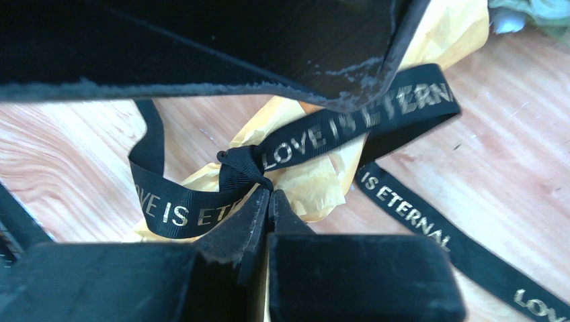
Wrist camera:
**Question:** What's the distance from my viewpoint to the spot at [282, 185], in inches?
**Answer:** ~5.8 inches

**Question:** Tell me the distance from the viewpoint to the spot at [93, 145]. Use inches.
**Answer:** ~8.0 inches

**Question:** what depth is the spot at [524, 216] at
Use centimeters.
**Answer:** ~20.7 centimeters

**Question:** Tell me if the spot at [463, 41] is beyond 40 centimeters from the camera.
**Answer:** no

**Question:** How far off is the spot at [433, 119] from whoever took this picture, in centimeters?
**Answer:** ~13.1 centimeters

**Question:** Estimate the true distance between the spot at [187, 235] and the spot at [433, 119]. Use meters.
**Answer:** ~0.125 meters

